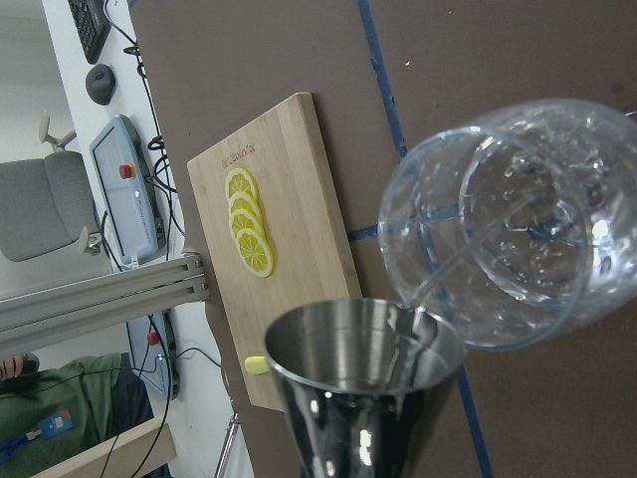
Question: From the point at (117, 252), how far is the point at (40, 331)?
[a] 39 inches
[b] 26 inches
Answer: b

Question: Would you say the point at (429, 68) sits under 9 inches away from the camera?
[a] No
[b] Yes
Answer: a

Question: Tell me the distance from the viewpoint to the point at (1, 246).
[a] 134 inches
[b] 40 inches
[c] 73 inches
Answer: c

